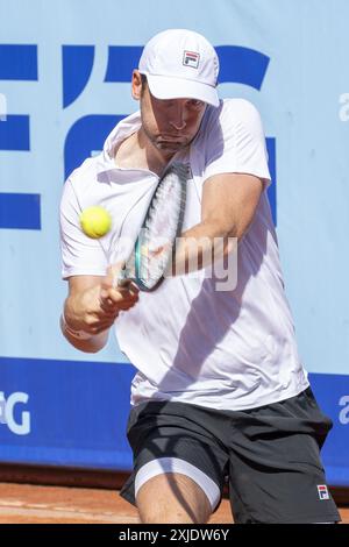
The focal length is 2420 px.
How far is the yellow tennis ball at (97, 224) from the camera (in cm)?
677.0
